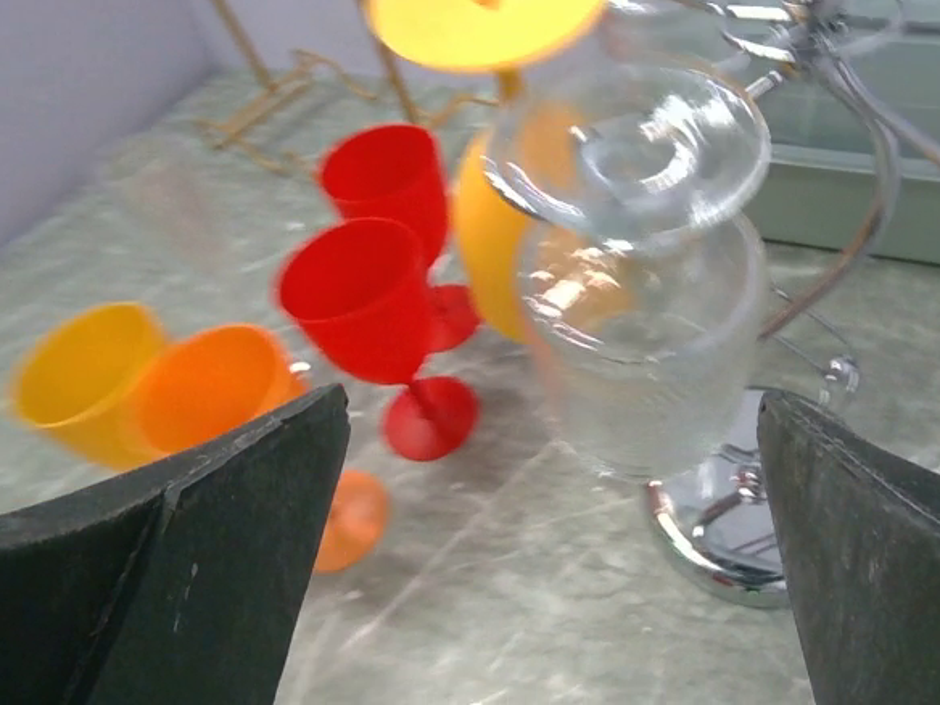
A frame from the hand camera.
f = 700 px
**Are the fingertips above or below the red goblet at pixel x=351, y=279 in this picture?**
below

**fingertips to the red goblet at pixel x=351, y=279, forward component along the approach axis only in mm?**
223

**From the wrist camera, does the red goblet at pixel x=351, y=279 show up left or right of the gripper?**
left

